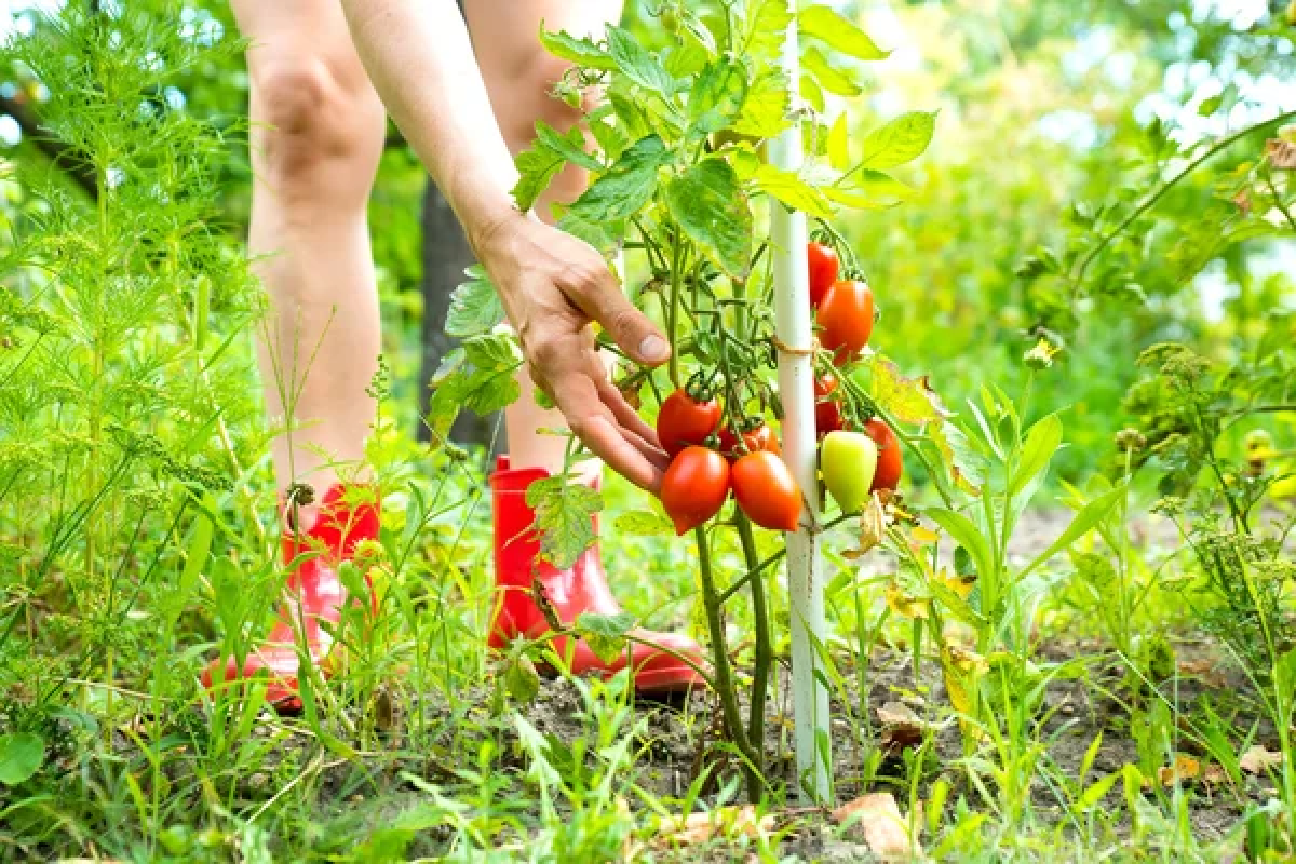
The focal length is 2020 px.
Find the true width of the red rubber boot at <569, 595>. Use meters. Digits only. 0.12
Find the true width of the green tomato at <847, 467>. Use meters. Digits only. 0.04
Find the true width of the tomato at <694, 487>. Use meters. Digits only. 0.04
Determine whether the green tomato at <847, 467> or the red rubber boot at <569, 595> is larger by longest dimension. red rubber boot
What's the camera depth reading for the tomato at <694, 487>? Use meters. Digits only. 1.37
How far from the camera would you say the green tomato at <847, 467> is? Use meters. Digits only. 1.42
